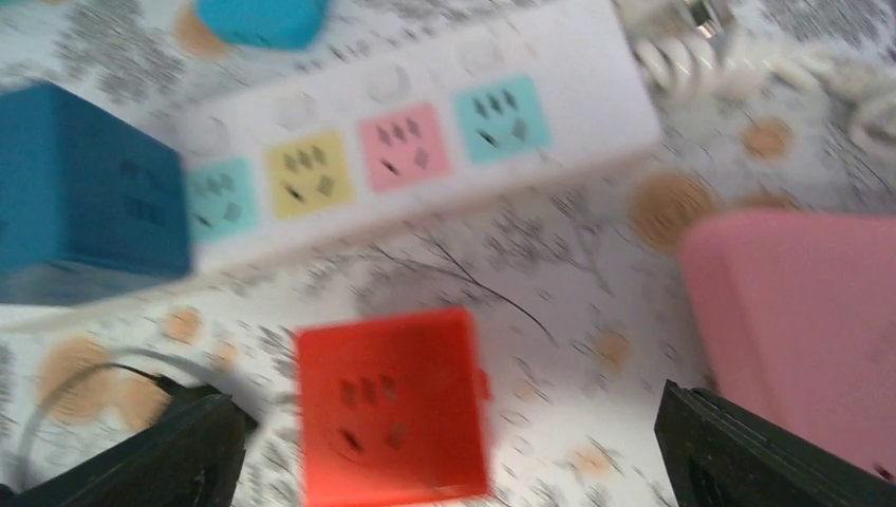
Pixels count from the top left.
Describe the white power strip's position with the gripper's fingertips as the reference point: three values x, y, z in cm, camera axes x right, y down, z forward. [2.1, -9.6, 9.2]
